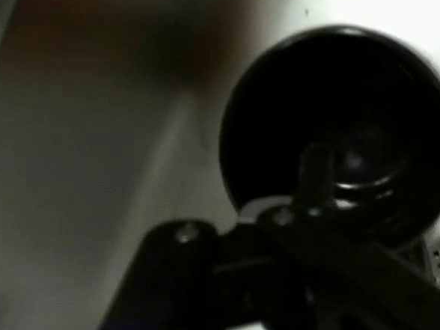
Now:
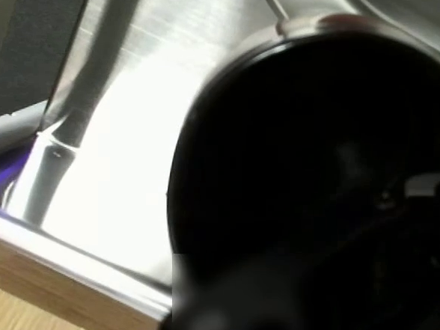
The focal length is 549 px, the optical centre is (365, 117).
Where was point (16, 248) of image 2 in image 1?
out of view
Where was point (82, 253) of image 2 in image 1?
out of view
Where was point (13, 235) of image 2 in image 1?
out of view
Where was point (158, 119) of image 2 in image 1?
out of view
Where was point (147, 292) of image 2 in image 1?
out of view
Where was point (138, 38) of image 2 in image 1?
out of view
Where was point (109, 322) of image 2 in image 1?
out of view
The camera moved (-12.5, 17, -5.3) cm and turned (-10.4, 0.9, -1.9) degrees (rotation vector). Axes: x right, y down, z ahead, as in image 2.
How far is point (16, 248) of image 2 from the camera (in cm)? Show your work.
Match in image 1: out of view, so can't triangulate
Depth ≈ 22.5 cm
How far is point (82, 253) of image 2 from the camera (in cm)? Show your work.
Match in image 1: out of view, so can't triangulate
Depth ≈ 22.6 cm
